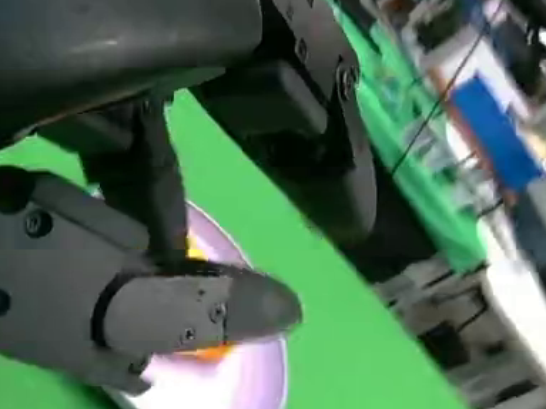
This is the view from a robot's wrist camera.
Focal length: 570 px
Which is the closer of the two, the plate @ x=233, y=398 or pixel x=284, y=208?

the plate @ x=233, y=398

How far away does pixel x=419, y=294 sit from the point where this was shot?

41.1 inches, roughly.

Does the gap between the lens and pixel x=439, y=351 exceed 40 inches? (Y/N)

Y.

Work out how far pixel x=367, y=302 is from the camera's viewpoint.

Pixel x=367, y=302 sits about 26.8 inches away.

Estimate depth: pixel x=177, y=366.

I'd say 14.2 inches.

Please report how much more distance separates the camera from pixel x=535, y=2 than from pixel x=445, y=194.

by 127.0 inches

